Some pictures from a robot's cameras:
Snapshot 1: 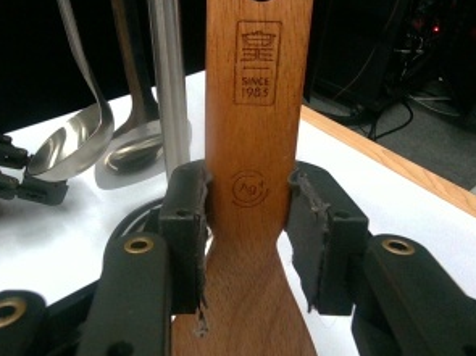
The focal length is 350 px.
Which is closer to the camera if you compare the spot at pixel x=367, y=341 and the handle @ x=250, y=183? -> The spot at pixel x=367, y=341.
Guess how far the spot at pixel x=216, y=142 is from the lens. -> 3.6 inches.
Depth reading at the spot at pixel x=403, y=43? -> 64.1 inches.
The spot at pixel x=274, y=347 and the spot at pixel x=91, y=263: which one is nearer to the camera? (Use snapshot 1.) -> The spot at pixel x=274, y=347.
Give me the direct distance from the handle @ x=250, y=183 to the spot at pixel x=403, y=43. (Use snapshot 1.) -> 71.3 inches.
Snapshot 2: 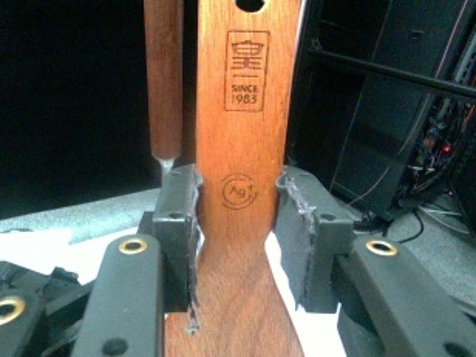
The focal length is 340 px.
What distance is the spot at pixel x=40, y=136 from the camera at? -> 44.3 inches.
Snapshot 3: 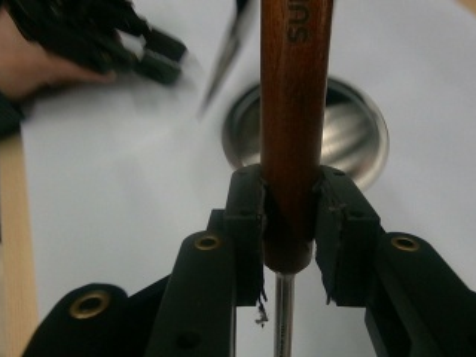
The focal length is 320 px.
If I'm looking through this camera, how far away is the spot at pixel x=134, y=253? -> 9.8 inches.
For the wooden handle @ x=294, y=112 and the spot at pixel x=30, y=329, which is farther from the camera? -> The spot at pixel x=30, y=329.
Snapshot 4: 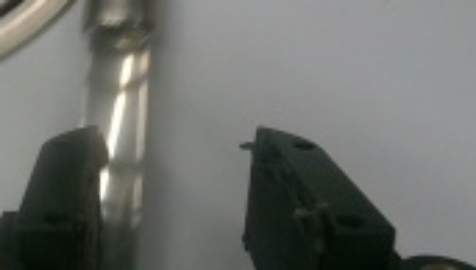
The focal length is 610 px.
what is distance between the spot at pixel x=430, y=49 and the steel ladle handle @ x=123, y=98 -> 3.7 inches.
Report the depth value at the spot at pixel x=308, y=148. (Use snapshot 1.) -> 17.7 inches.
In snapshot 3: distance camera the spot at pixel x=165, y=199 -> 10.7 inches.
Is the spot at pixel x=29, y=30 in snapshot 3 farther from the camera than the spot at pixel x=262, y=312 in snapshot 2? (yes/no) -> Yes.
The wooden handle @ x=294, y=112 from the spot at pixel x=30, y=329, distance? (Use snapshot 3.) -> 9.7 inches.
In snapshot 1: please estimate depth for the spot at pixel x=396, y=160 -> 18.5 inches.
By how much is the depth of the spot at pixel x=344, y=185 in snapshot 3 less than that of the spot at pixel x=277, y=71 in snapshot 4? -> 3.8 inches.
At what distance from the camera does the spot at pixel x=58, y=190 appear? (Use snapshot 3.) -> 11.2 inches.
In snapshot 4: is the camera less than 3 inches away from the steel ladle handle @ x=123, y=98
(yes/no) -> No.
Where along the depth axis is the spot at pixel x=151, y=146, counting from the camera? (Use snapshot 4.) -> 6.6 inches.
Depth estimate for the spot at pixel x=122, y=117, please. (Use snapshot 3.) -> 12.7 inches.
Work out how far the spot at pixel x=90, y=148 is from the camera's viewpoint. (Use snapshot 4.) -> 3.8 inches.
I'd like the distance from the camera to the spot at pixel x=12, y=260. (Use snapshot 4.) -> 2.8 inches.
